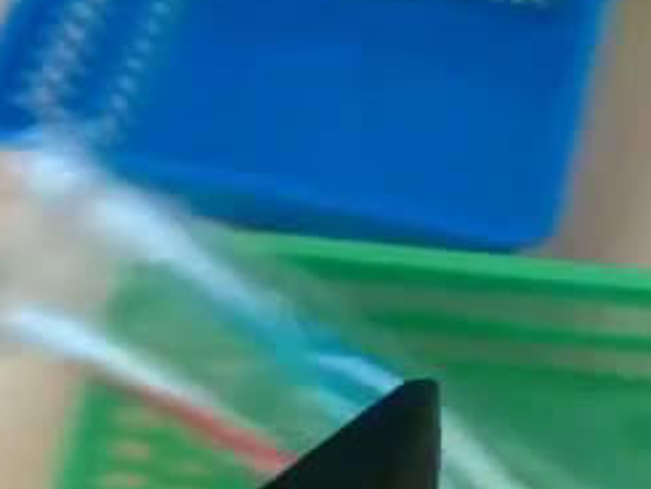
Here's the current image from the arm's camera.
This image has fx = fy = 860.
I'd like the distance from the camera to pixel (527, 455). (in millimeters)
about 195 mm
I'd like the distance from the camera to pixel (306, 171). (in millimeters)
about 270 mm
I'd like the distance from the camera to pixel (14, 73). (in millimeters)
about 244 mm
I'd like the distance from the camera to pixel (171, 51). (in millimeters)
about 295 mm
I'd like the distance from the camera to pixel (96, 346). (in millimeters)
about 189 mm
